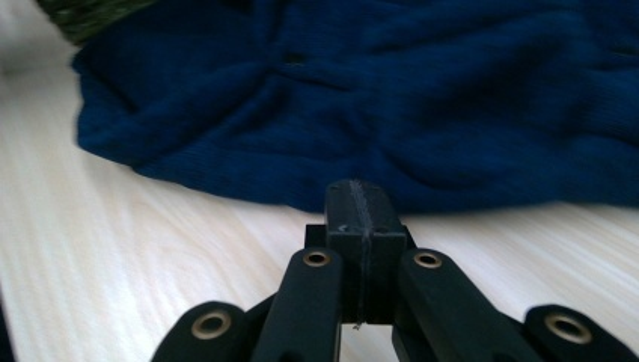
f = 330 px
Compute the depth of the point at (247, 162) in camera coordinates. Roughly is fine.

17 cm

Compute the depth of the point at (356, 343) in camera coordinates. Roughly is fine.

11 cm

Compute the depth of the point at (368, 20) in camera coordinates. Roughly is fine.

21 cm

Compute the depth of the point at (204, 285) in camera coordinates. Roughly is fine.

15 cm

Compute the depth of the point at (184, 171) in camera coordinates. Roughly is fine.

17 cm

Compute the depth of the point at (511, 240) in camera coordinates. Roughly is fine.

14 cm

